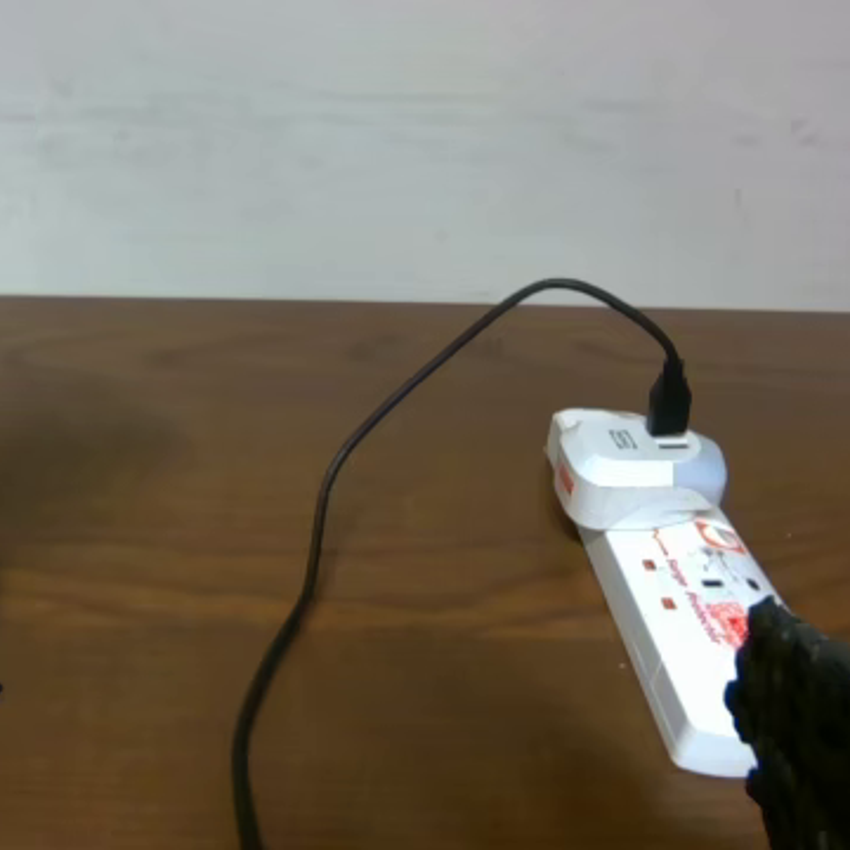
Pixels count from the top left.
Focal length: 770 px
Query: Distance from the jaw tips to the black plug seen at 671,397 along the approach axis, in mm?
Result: 236mm
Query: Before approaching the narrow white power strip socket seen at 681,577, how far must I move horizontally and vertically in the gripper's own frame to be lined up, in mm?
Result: 142mm to the right and 116mm down
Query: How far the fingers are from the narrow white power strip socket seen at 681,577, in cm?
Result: 26.2cm
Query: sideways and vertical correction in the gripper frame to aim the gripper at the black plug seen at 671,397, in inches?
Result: 5.8in to the right and 2.3in down
